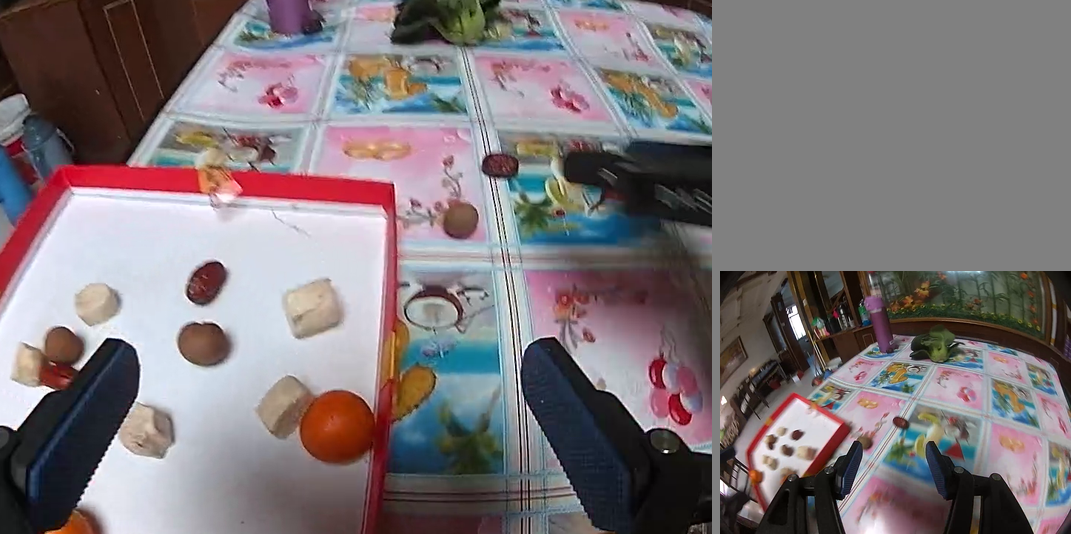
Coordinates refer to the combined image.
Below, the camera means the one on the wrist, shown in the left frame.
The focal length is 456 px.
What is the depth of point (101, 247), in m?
0.294
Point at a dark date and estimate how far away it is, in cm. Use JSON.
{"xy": [501, 165], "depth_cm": 31.9}
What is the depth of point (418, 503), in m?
0.176
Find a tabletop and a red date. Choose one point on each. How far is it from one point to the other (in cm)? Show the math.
Tabletop: at (571, 319), depth ≈ 23.6 cm
Red date: at (206, 282), depth ≈ 25.4 cm
Difference across the image ≈ 21.4 cm
Depth difference = 25.4 - 23.6 = 1.8 cm
Total distance = √(difference across the image² + depth difference²) = √(21.4² + 1.8²) = 21.5 cm
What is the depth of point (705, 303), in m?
0.222
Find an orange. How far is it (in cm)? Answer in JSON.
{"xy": [337, 427], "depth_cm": 17.8}
